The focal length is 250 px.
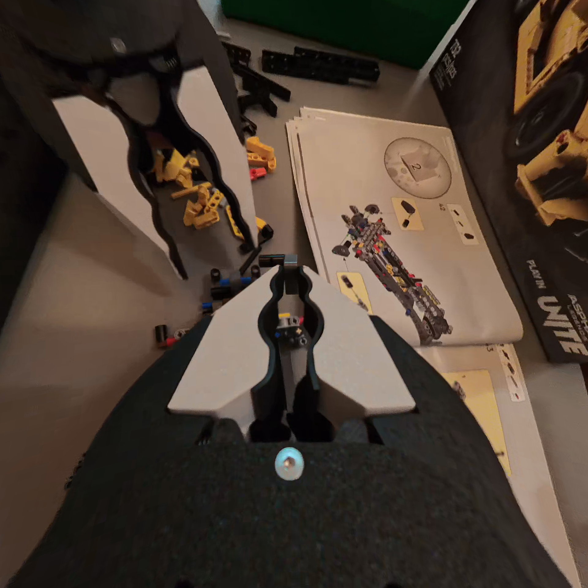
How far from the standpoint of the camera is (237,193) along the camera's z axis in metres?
0.160

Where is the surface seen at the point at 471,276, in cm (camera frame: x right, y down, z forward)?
(17.5, -1.7, 24.2)

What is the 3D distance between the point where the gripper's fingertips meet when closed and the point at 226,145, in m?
0.084

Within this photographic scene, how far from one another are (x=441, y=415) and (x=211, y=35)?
0.647 ft

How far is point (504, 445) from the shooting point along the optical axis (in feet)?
0.681

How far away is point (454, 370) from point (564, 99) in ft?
0.812

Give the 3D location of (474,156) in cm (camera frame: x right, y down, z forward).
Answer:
(21.1, -16.1, 28.8)

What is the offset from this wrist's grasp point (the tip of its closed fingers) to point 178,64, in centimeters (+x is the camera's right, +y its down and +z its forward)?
(-6.2, -10.9, -1.9)

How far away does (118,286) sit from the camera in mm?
194

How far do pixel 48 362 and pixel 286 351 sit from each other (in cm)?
16.7

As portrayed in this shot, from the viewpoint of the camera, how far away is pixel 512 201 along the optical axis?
25.5 centimetres

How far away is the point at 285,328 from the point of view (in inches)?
7.11

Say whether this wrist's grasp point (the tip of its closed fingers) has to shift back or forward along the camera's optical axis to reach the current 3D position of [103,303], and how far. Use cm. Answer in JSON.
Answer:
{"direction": "forward", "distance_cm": 3.6}

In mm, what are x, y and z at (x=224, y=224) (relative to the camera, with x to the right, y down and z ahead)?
(-64, -63, 225)

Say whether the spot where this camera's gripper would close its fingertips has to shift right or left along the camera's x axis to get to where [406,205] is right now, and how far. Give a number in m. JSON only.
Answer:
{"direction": "right", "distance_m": 0.120}

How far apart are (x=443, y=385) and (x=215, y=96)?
17.6cm

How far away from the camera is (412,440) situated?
0.057 meters

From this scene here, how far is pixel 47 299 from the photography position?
0.182 metres

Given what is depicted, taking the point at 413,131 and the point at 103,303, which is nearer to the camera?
the point at 103,303

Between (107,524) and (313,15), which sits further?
(313,15)

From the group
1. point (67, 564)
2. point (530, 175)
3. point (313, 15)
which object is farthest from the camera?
point (313, 15)

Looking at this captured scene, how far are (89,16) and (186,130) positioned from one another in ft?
0.169

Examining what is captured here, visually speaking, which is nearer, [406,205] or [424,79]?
[406,205]

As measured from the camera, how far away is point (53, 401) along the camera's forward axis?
0.544 ft

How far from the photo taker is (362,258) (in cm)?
22.1

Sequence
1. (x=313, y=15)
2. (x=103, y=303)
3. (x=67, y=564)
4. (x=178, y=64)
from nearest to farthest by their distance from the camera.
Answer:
(x=67, y=564) < (x=178, y=64) < (x=103, y=303) < (x=313, y=15)

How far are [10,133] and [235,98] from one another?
0.189m
